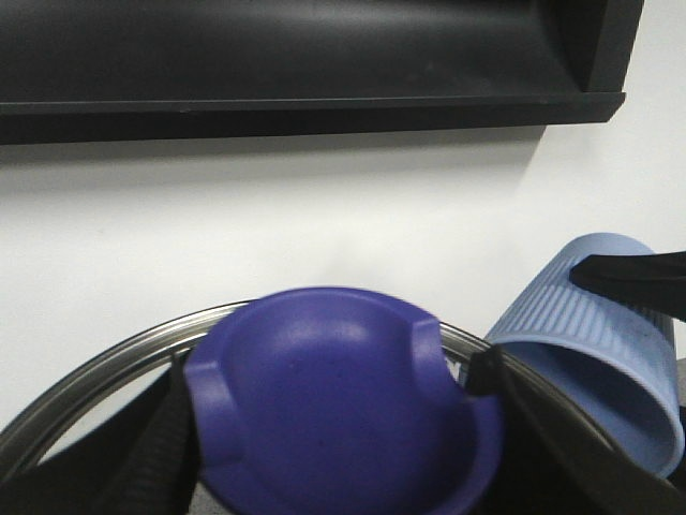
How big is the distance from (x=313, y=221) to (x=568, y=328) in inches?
9.32

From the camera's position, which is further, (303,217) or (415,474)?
(303,217)

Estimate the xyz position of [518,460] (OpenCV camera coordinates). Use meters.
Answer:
(0.029, 0.037, 0.087)

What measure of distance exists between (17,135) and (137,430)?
0.826ft

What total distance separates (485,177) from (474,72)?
11.1 centimetres

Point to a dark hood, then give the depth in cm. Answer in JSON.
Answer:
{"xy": [300, 54], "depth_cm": 32.7}

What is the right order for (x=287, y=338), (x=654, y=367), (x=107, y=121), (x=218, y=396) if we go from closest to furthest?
(x=218, y=396) < (x=287, y=338) < (x=654, y=367) < (x=107, y=121)

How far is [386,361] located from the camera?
117mm

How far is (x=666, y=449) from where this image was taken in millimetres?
221

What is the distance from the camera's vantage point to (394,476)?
10.3cm

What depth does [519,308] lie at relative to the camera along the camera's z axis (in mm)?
249

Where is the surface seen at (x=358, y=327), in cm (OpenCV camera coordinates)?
(0.3, 2.1, 12.1)

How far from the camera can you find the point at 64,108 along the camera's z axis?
271mm

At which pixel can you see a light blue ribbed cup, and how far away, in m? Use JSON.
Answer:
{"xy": [600, 343], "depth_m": 0.209}

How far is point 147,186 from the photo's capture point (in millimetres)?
365

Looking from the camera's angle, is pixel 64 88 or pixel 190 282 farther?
pixel 190 282

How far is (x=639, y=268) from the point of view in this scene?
222 millimetres

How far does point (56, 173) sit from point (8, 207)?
1.44 inches

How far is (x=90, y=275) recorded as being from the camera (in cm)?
37.3
